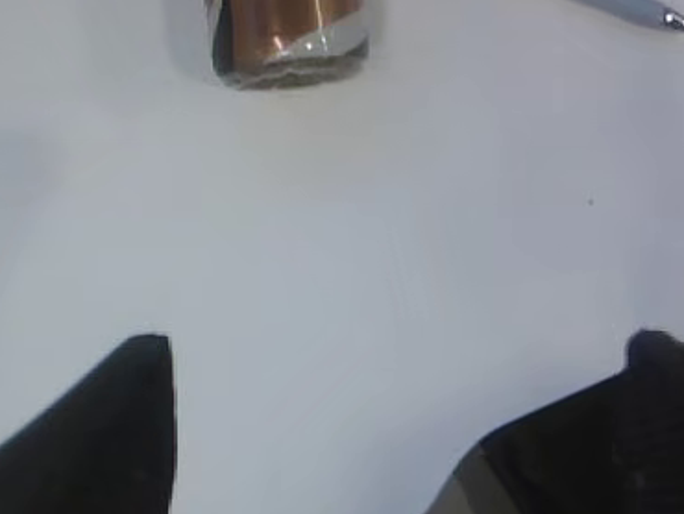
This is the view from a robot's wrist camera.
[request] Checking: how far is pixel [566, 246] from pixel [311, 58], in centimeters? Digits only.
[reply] 13.6
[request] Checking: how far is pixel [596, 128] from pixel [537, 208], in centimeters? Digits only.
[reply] 4.1
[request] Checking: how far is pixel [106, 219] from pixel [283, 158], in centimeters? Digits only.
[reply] 7.4
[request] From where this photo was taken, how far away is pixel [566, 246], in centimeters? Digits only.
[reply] 37.2
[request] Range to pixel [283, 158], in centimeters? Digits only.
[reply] 36.6
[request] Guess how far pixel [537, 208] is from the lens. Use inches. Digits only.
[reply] 14.6
